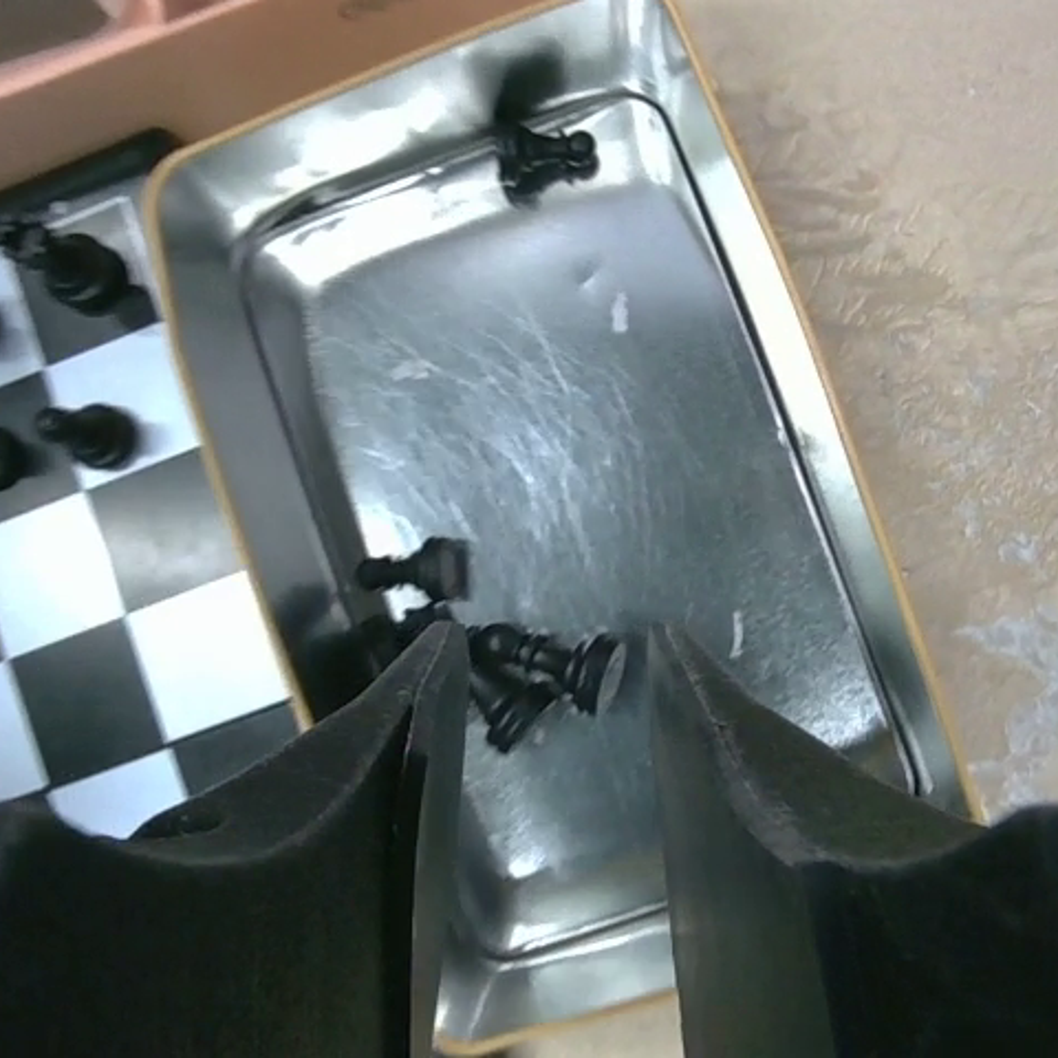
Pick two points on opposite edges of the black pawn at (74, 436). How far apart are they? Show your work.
Real size: about 2.1 cm
Edge pixels: (40, 436), (137, 436)
Size in the image = 137 - 40 = 97 px
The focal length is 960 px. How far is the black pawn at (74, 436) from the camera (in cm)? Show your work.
Depth = focal length * real size / size in the image = 960 * 2.1 / 97 = 20.8 cm
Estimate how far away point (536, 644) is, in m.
0.221
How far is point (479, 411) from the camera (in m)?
0.233
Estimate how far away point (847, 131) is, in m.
0.231
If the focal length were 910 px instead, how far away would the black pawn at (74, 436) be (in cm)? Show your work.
Depth = focal length * real size / size in the image = 910 * 2.1 / 97 = 19.7 cm
